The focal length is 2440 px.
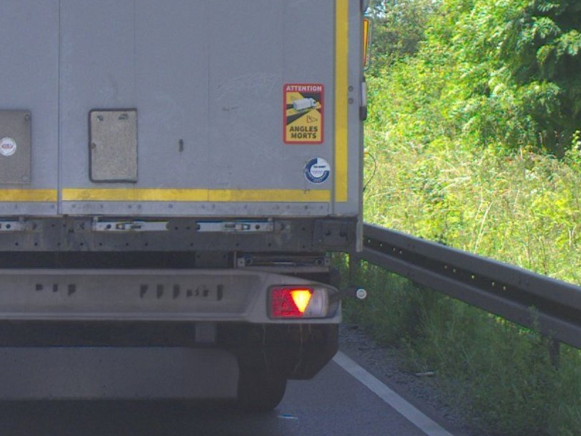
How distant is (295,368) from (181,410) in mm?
2900

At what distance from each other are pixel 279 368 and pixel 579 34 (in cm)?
2134

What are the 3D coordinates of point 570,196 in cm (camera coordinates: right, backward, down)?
(285, -2505, -22)

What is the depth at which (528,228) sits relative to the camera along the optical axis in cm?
2652

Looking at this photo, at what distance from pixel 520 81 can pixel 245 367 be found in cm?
2232

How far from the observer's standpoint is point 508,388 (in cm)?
1332

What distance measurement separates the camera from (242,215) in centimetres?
1030

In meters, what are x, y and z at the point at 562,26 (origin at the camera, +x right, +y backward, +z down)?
(3.45, -31.13, -2.41)

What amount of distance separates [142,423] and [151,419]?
22 cm

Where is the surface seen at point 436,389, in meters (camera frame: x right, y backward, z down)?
(0.89, -14.84, 1.03)

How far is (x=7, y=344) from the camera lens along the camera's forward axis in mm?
11160

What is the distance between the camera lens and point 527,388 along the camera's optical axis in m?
12.9

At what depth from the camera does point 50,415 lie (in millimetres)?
12915

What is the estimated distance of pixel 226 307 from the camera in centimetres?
1033

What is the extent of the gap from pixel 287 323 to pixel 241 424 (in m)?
2.50

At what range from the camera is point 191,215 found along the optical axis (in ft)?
33.7

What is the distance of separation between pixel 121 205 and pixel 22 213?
1.35 feet

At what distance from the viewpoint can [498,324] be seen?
50.9 feet
